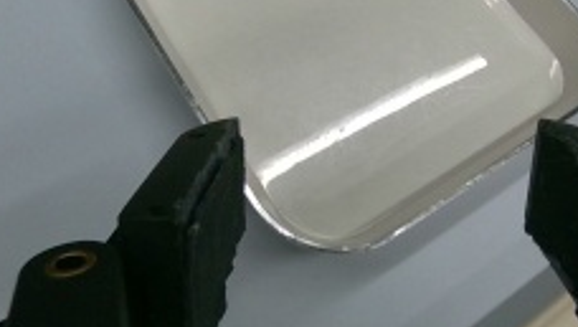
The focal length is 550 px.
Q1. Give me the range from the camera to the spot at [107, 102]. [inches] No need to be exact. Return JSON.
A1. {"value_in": 8}

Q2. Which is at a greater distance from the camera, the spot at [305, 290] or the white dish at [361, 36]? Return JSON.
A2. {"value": "white dish at [361, 36]"}

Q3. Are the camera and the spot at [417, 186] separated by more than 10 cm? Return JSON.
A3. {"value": true}

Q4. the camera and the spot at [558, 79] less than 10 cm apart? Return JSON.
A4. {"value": false}

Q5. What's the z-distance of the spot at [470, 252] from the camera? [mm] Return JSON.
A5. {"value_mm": 193}

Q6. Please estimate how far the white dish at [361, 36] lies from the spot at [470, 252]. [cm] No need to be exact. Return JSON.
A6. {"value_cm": 10}

